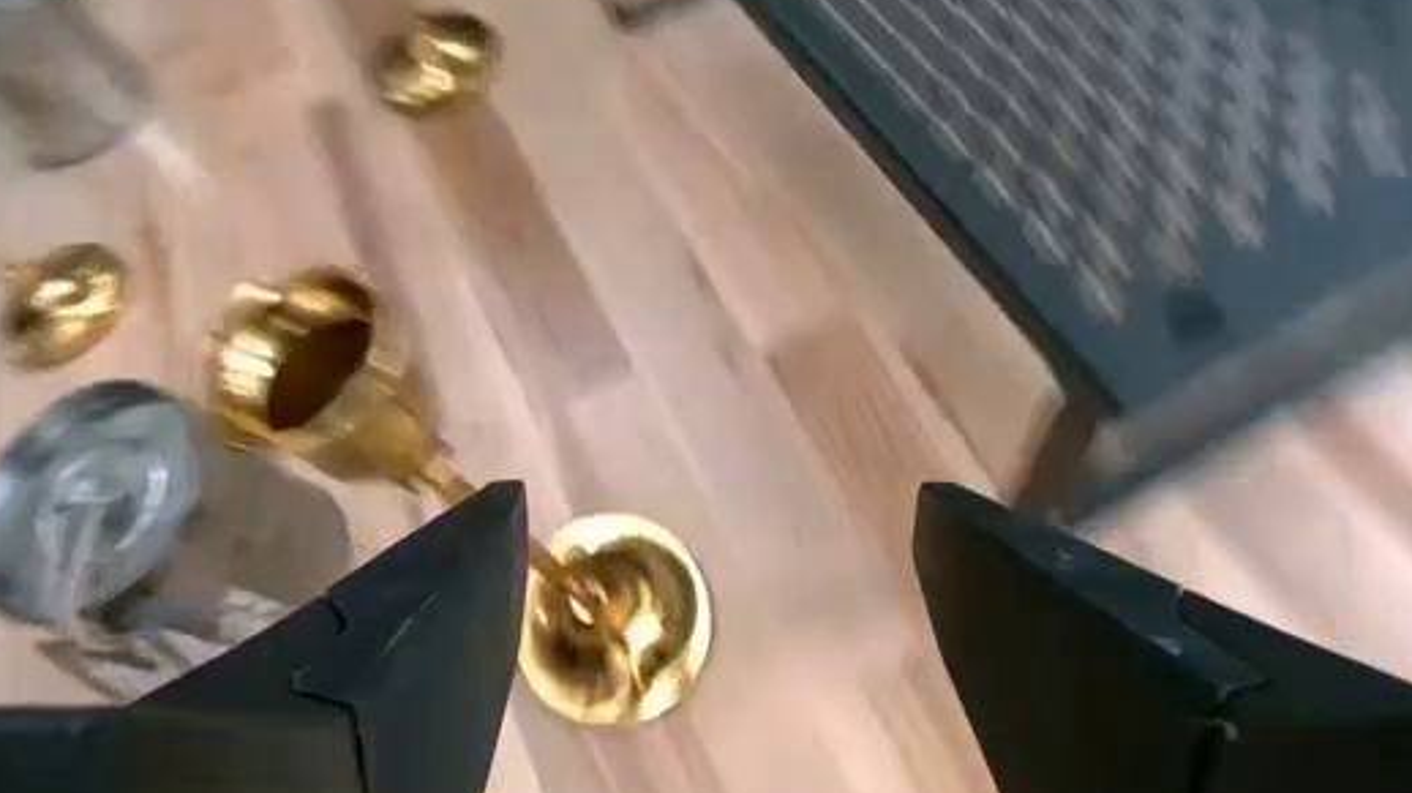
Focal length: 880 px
Input: After spinning the image a full circle, would the brass candlestick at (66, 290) lie right or left of centre?
Output: left
Input: Is a left pan the correct fix for the brass candlestick being off-centre?
Output: yes
